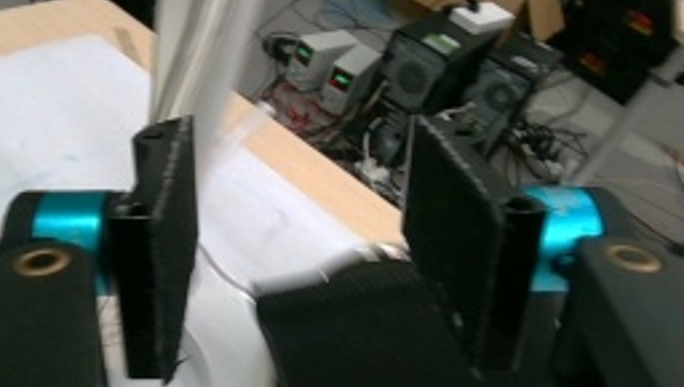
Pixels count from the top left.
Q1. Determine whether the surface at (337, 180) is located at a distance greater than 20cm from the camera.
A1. yes

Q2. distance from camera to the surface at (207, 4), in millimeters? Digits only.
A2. 210

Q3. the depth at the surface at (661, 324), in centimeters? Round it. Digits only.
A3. 7

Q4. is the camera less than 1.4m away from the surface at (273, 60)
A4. no

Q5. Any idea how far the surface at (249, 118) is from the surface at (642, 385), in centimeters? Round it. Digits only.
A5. 44

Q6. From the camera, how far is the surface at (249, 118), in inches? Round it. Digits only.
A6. 19

